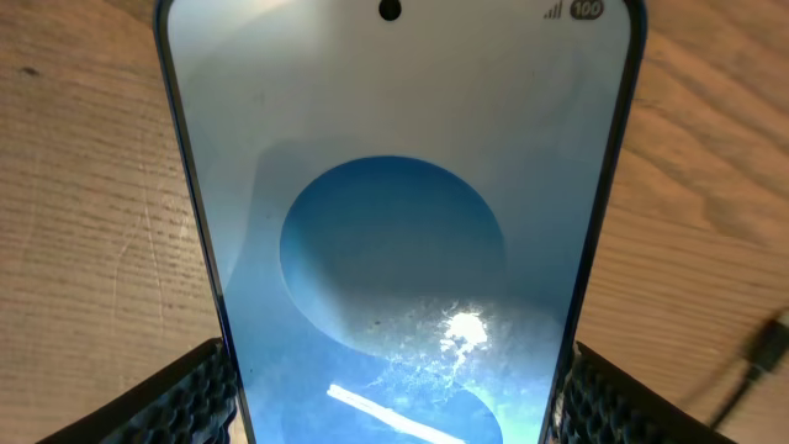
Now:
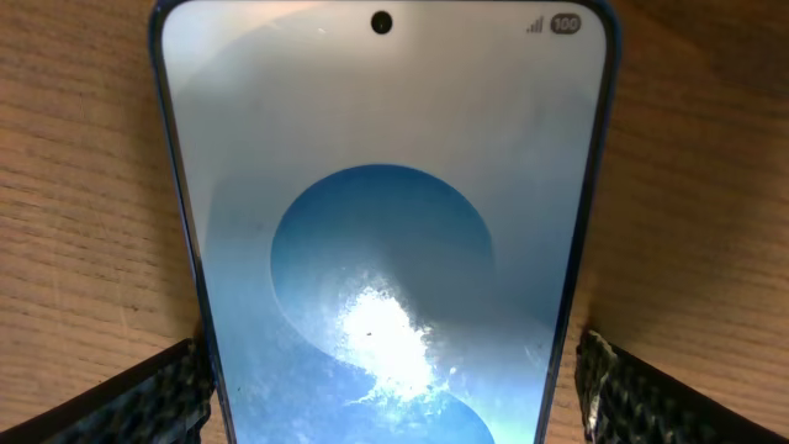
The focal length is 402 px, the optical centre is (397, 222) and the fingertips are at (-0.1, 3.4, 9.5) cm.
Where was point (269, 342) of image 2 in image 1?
[280, 328]
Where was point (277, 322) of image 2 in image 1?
[289, 309]
